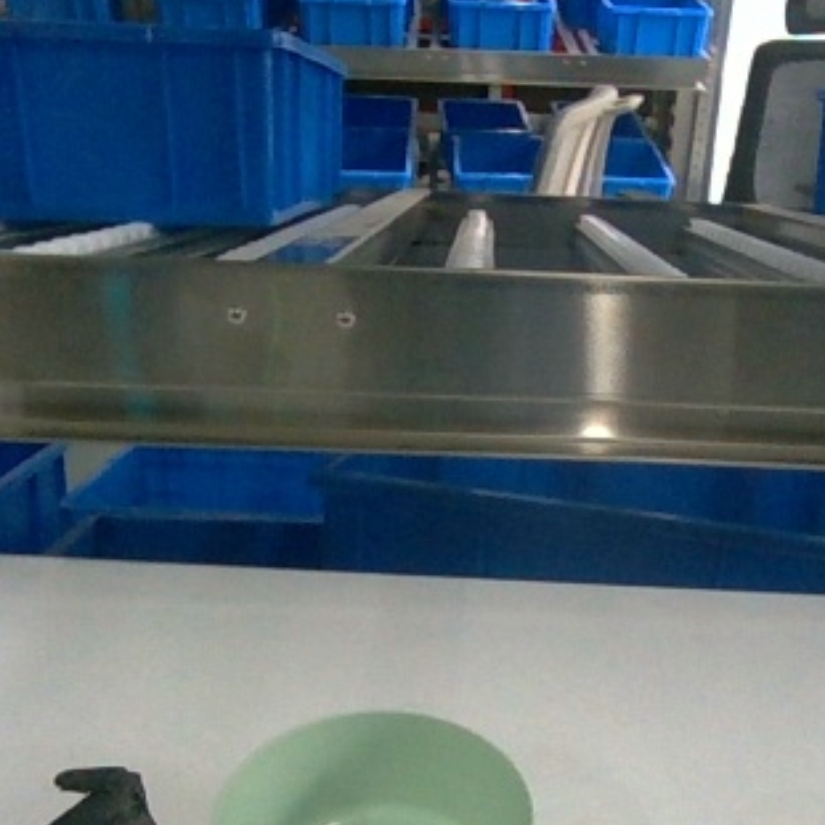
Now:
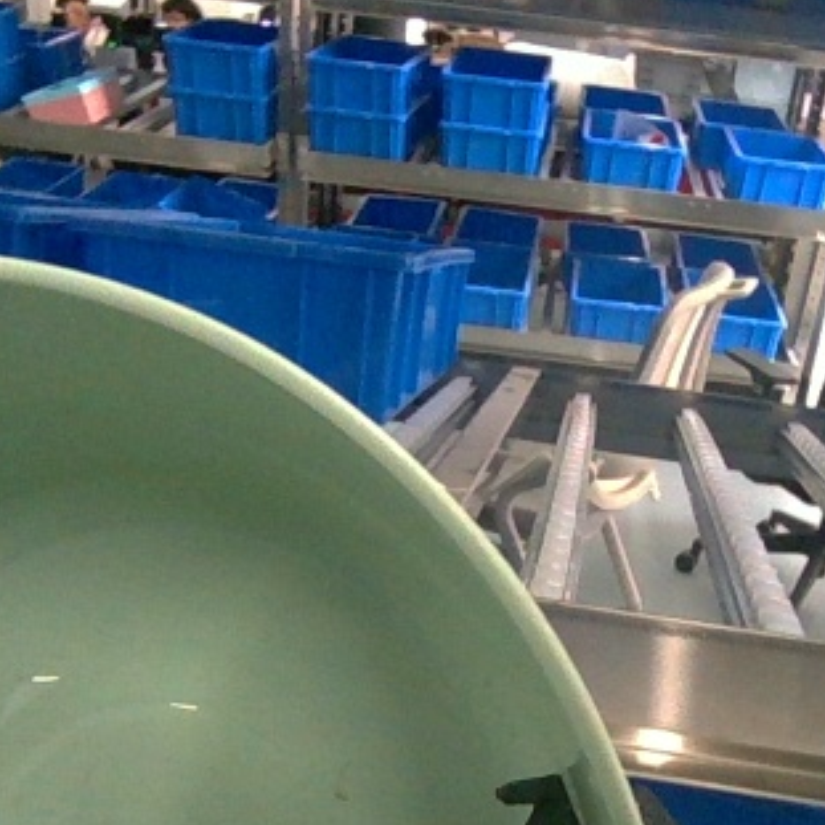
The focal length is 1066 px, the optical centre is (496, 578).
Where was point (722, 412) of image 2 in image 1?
[624, 216]
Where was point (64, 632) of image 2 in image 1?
out of view
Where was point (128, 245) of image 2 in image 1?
out of view
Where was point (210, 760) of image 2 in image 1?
out of view
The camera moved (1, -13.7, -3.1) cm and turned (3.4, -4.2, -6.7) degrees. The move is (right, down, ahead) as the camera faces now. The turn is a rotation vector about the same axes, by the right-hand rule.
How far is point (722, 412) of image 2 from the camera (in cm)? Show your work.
Same point in image 1: (624, 216)
Lens distortion: small
Corrected for the turn = (624, 216) rotated by (-3.4, 4.2, 6.7) degrees = (739, 303)
Shift in y = 303 − 412 = -109 px
Pixels from centre = 303 − 578 = -275 px
Depth = (focal length × move down − pixels from centre × move ahead) / shift = (1066 × (-13.7) − (-275) × (-3.1)) / (-109) = (-14604.2 − 852.5) / (-109) = -15456.7 / (-109) = 141.8 cm
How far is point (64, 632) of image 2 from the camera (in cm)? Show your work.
Same point in image 1: out of view, so can't triangulate
Estimated depth ≈ 12.1 cm
